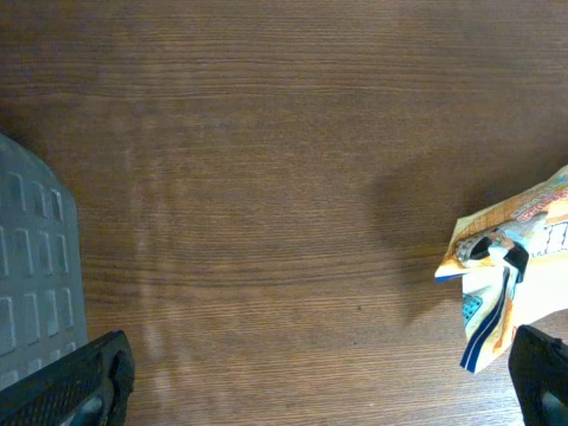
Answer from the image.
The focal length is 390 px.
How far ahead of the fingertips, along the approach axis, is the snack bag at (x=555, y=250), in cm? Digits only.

18.4

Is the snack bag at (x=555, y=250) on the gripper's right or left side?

right

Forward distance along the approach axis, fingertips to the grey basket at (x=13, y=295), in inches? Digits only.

4.0

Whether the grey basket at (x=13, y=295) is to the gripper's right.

no

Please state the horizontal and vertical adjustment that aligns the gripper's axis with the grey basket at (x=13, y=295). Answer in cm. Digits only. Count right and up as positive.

(-17.4, -6.3)

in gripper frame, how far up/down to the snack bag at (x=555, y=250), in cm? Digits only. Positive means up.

-8.4

